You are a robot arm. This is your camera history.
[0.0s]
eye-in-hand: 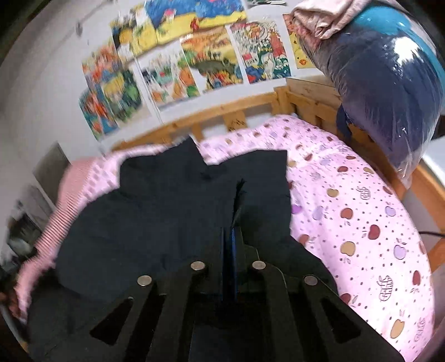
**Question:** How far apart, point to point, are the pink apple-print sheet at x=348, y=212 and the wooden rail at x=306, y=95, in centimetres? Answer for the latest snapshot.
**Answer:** ~61.5 centimeters.

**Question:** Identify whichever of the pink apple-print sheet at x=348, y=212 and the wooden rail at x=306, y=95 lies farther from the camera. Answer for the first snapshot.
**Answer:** The wooden rail.

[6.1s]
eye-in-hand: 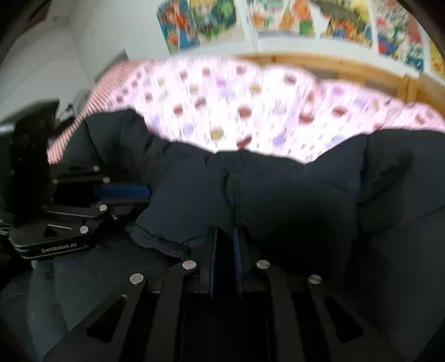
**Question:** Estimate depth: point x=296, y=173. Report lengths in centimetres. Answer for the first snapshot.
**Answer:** ~25.9 centimeters.

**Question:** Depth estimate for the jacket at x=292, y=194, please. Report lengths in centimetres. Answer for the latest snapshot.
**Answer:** ~11.6 centimeters.

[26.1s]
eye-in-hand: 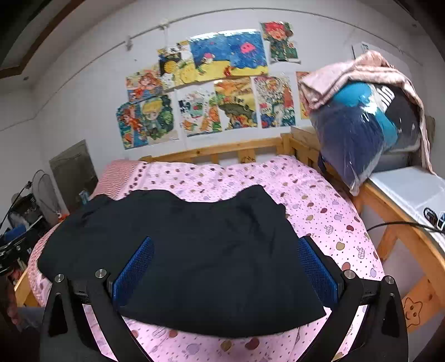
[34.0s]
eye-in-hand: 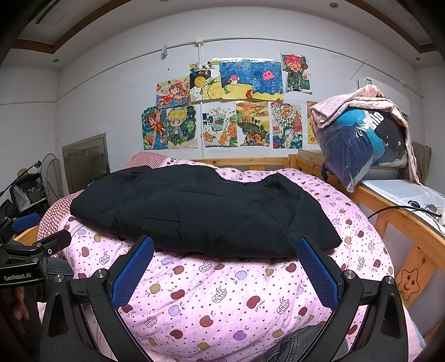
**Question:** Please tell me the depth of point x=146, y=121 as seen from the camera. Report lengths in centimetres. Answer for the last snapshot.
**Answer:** ~128.0 centimeters.

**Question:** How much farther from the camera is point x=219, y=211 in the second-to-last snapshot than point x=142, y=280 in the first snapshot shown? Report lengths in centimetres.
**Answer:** 27.3 centimeters.

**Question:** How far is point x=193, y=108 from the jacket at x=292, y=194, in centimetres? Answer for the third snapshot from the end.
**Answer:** ~18.7 centimeters.

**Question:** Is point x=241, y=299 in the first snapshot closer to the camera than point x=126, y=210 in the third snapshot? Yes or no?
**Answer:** Yes.

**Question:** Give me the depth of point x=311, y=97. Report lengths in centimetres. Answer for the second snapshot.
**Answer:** ~16.8 centimeters.

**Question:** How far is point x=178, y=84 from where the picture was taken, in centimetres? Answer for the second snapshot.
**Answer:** ~25.7 centimeters.

